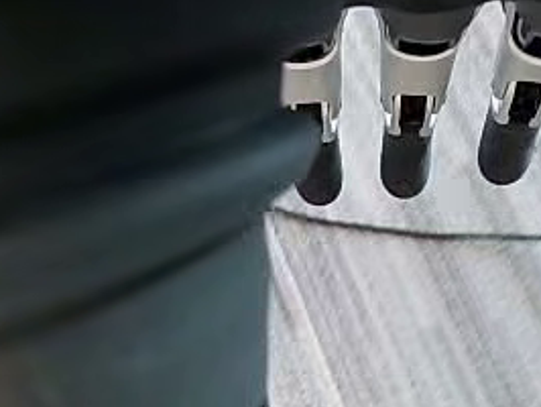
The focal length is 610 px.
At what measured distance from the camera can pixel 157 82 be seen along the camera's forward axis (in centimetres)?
5.3

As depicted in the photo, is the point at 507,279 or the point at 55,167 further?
the point at 507,279

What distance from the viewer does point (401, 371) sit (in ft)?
1.84

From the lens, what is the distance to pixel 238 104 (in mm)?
59

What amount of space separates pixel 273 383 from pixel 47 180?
1.949ft

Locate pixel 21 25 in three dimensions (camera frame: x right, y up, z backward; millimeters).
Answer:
(-17, 13, -48)

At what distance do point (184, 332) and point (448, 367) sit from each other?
0.53 meters

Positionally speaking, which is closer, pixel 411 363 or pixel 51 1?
pixel 51 1

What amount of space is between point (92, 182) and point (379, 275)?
550 millimetres

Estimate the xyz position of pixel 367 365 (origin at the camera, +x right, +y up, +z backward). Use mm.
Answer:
(92, -155, -576)

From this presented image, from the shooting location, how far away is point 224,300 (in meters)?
0.07

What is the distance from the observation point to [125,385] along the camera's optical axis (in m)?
0.06

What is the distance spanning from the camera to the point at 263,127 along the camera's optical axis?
0.06 metres

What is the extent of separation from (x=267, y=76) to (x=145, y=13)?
1.4 cm

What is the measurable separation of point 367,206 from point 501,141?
0.44 meters

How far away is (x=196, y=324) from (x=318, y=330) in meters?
0.56

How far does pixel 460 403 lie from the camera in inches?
20.93

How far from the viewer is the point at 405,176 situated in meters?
0.19

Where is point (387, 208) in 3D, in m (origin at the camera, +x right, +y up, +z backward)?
(0.114, -0.006, -0.593)

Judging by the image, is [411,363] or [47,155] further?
[411,363]

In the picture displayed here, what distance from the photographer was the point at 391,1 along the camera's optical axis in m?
0.08
